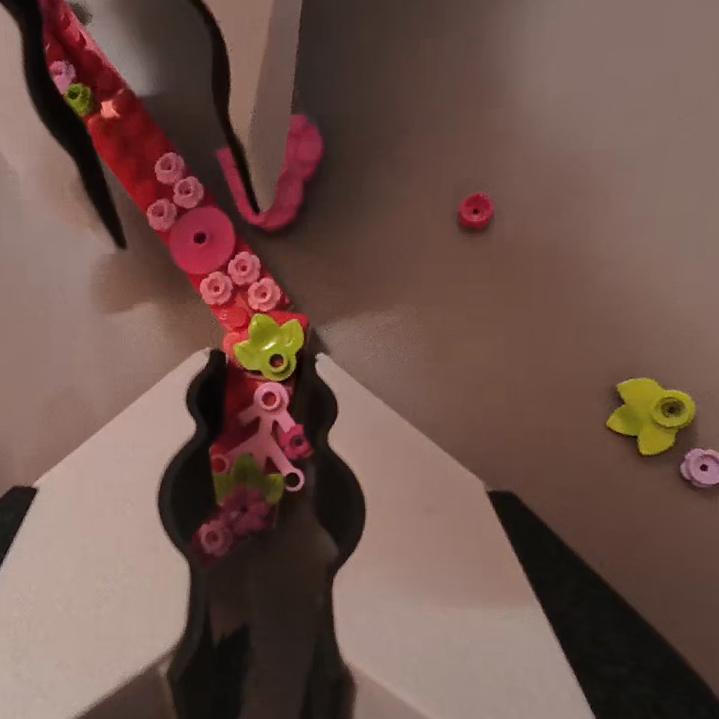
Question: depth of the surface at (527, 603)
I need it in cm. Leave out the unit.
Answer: 7.9

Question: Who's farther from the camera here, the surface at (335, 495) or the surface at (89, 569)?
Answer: surface at (335, 495)

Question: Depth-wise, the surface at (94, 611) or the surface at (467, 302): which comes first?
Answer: surface at (94, 611)

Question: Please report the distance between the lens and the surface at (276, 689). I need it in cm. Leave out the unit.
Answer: 14.0

